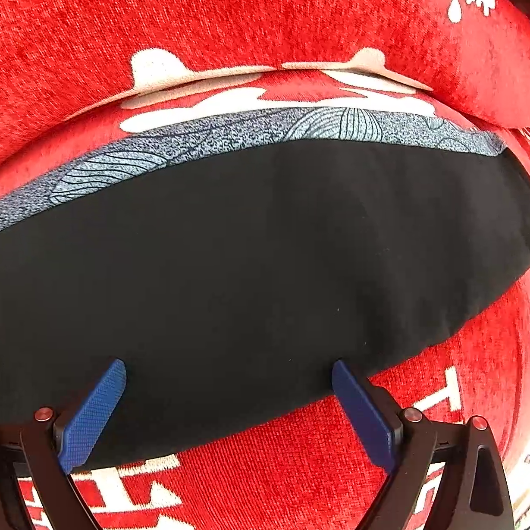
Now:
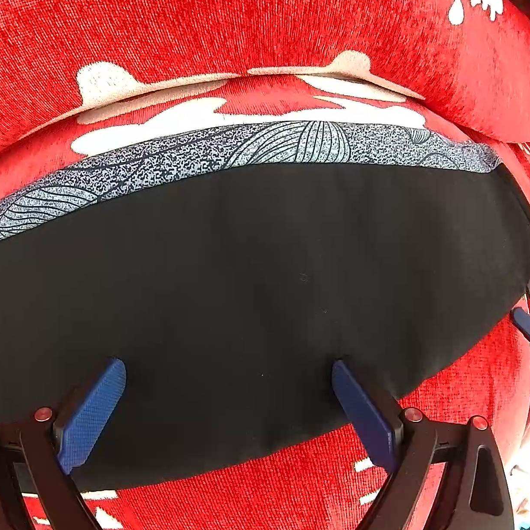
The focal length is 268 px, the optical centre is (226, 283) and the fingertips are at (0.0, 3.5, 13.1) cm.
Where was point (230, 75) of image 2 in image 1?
[267, 68]
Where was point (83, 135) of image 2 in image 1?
[131, 117]
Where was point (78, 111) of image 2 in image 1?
[128, 94]
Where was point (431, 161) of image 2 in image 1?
[446, 144]
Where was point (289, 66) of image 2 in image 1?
[317, 61]
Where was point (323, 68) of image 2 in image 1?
[345, 63]
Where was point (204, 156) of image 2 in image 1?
[266, 129]
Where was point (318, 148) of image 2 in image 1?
[357, 129]
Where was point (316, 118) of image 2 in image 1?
[348, 105]
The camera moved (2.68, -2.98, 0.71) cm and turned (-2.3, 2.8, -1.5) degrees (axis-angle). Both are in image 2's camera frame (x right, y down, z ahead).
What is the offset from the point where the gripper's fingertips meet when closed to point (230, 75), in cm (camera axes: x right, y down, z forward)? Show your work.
Match in image 1: (267, 68)
Lens distortion: too large to triangulate
Depth by eye ~ 14.6 cm
Right of the camera ~ 0.3 cm
Down from the camera ~ -14.6 cm
From the fingertips = (right, down, depth) - fingertips = (0.3, -14.6, 14.6) - (0.0, 3.5, 13.1) = (0.3, -18.1, 1.5) cm
Between the fingers? no
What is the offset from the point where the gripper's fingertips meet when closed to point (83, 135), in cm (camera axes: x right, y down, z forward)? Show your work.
Match in image 1: (131, 117)
Lens distortion: too large to triangulate
Depth by eye ~ 15.8 cm
Right of the camera ~ -10.8 cm
Down from the camera ~ -11.2 cm
From the fingertips = (right, down, depth) - fingertips = (-10.8, -11.2, 15.8) - (0.0, 3.5, 13.1) = (-10.8, -14.7, 2.7) cm
Between the fingers? no
